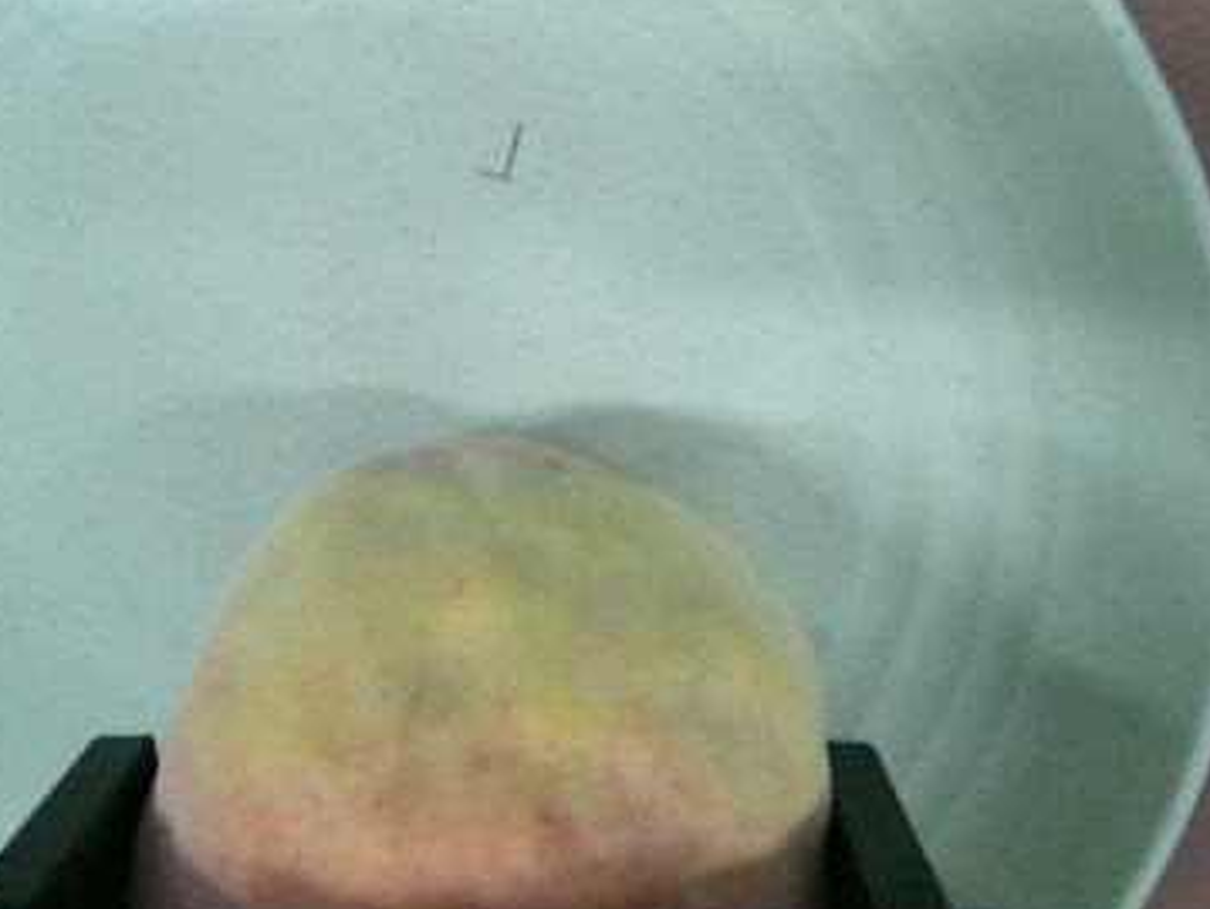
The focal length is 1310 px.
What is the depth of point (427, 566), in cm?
12.1
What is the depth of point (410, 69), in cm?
16.1
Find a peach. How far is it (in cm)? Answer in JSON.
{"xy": [485, 829], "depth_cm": 10.9}
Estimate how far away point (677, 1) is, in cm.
15.3
